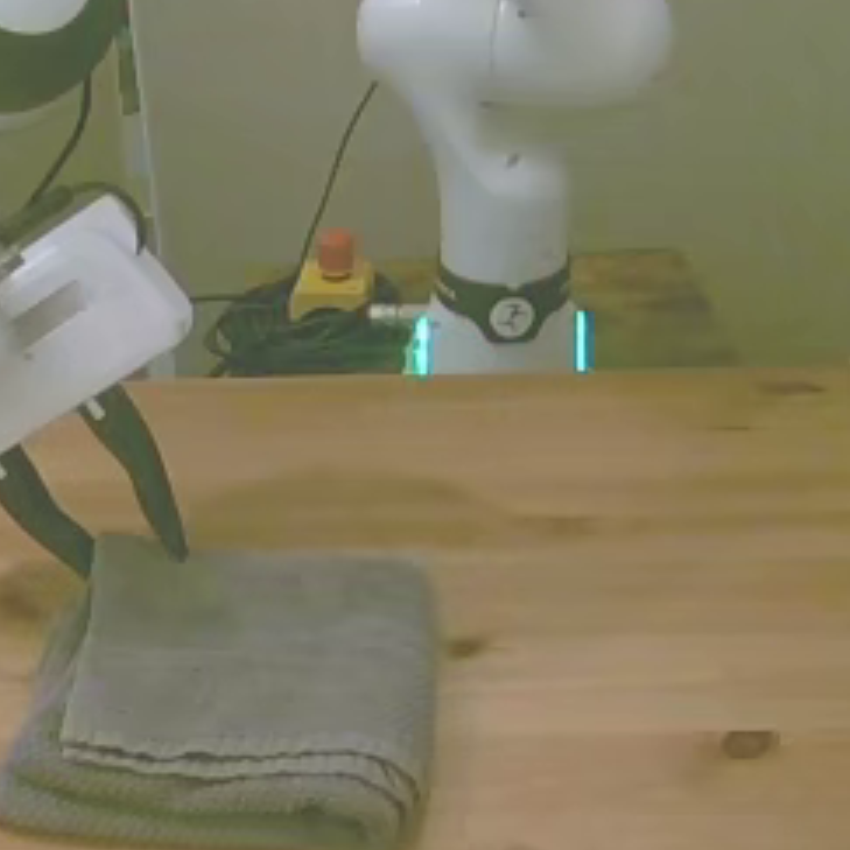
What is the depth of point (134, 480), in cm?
72.1
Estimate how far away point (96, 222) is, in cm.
67.6
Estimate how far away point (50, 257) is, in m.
0.673
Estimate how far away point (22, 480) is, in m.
0.731
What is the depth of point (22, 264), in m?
0.677
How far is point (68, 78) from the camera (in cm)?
61.1
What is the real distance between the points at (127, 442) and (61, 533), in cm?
6.8
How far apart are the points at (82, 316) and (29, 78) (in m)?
0.124
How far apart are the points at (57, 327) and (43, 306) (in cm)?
1.2
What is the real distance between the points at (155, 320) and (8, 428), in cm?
10.0
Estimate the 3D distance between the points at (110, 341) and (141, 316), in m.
0.021
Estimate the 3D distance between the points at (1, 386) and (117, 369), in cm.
6.2
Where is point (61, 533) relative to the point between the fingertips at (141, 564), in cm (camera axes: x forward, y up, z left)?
-1.1, 1.8, 4.2
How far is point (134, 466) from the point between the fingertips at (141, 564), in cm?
6.3
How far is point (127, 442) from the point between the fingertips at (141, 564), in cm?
7.6
